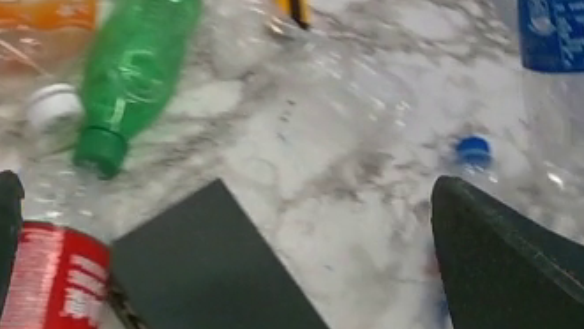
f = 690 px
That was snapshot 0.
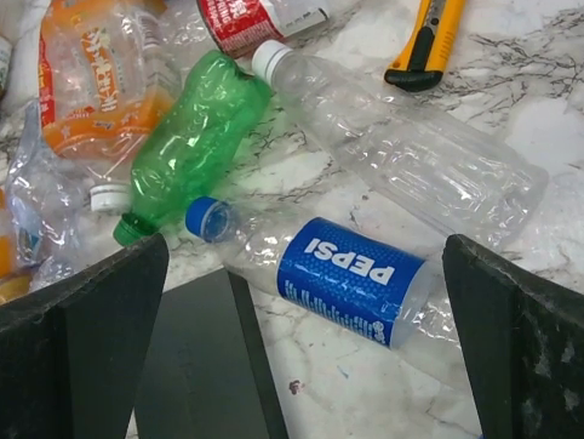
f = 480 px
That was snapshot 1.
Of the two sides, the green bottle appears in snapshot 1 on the left.
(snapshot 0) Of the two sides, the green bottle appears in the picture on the left.
